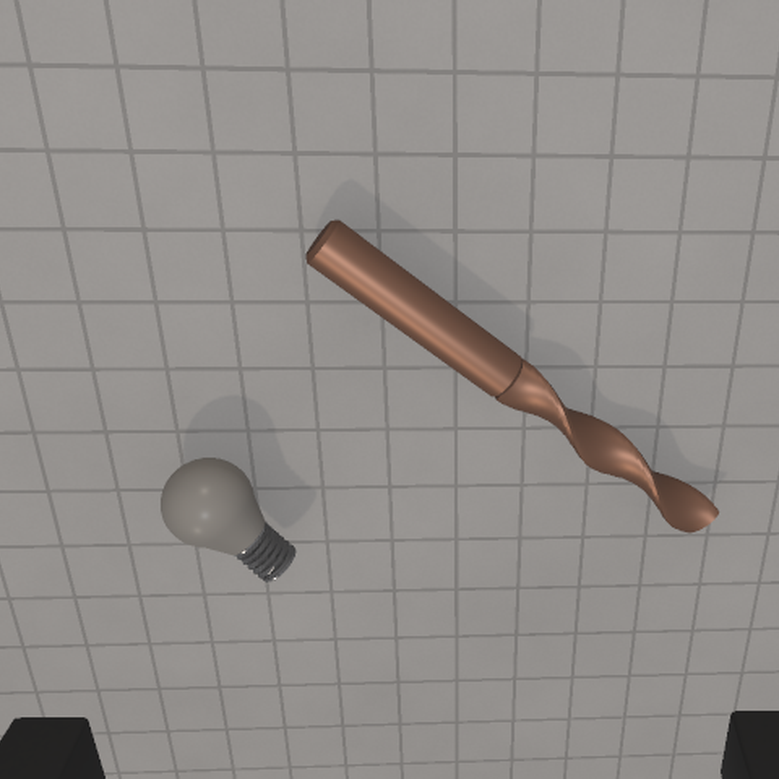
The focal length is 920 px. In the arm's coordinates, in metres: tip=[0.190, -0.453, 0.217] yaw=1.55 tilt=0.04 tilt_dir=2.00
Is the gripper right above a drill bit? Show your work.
Drill bit: pixel (494, 367)
Spot straight below the gripper: (429, 357)
Offset right in the picture ≈ 0.016 m
Offset up in the picture ≈ 0.002 m
Picture right, in the arm's axes = (cos(yaw), sin(yaw)) = (cos(1.55), sin(1.55)) = (0.021, 1.000)
Picture up, in the arm's axes = (-sin(yaw), cos(yaw)) = (-1.000, 0.021)
Move = offset right · picture right + offset up · picture up = 0.016 · (0.021, 1.000) + 0.002 · (-1.000, 0.021) = (-0.002, 0.016) m
New position = tip + move = (0.190, -0.453) + (-0.002, 0.016) = (0.188, -0.437) m
Distance to move = √((-0.002)² + 0.016²) = 0.016 m
Lined up (within 0.02 m)? 0.016 < 0.02, so yes
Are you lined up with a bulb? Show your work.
Bulb: pixel (223, 516)
Spot straight below the gripper: (429, 357)
Offset right in the picture ≈ -0.050 m
Offset up in the picture ≈ -0.032 m
Picture right, in the arm's axes = (cos(yaw), sin(yaw)) = (cos(1.55), sin(1.55)) = (0.021, 1.000)
Picture up, in the arm's axes = (-sin(yaw), cos(yaw)) = (-1.000, 0.021)
Move = offset right · picture right + offset up · picture up = -0.050 · (0.021, 1.000) + (-0.032) · (-1.000, 0.021) = (0.031, -0.051) m
New position = tip + move = (0.190, -0.453) + (0.031, -0.051) = (0.221, -0.504) m
Distance to move = √(0.031² + (-0.051)²) = 0.060 m
Lined up (within 0.02 m)? 0.060 ≥ 0.02, so no
